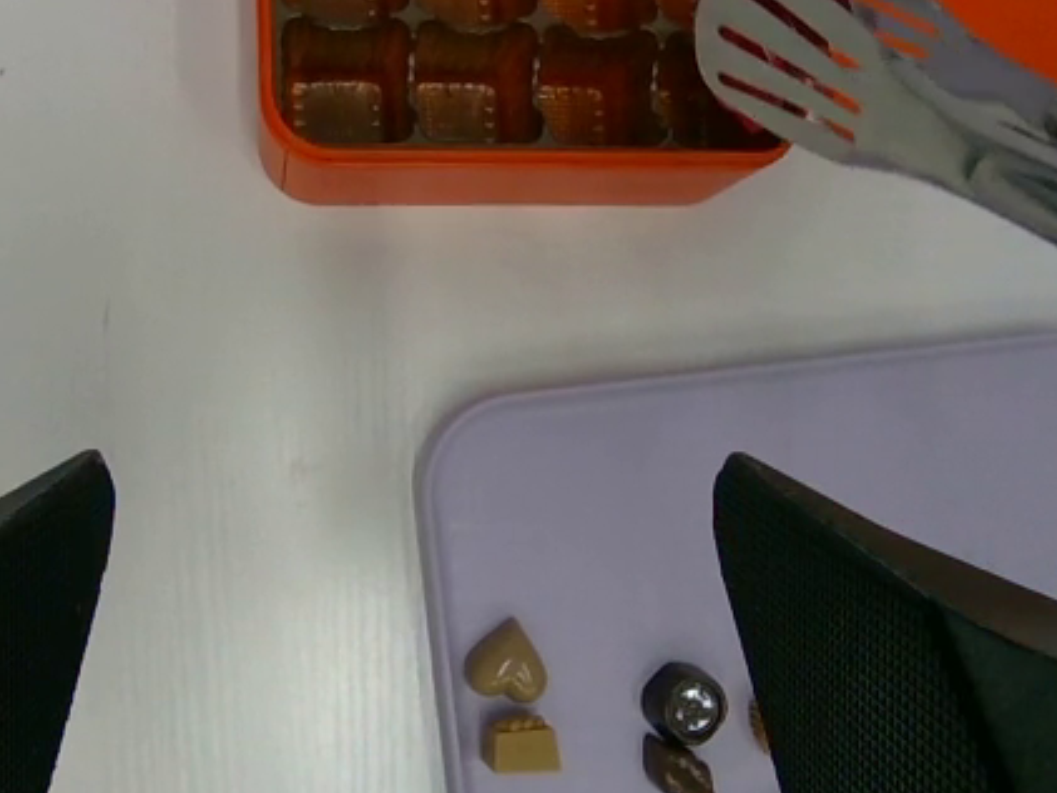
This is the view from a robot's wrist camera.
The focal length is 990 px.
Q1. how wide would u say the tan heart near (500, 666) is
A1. 2.6 cm

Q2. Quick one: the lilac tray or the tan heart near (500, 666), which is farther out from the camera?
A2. The lilac tray

